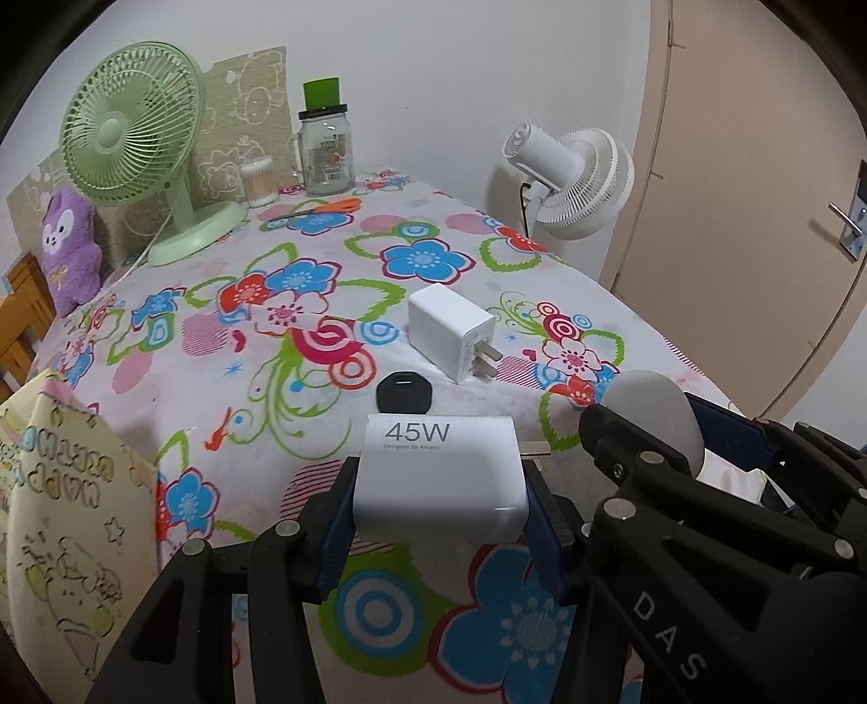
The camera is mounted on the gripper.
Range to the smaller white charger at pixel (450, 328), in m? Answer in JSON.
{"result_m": 0.169}
